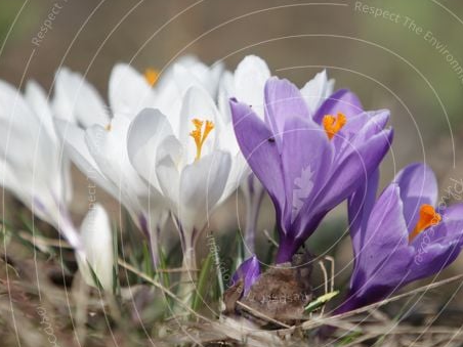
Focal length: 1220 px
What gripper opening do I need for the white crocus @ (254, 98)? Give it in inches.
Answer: Looks like 1.1 inches.
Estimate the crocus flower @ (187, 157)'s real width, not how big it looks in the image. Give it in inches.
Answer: Roughly 1.3 inches.
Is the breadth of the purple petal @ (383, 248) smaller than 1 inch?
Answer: Yes.
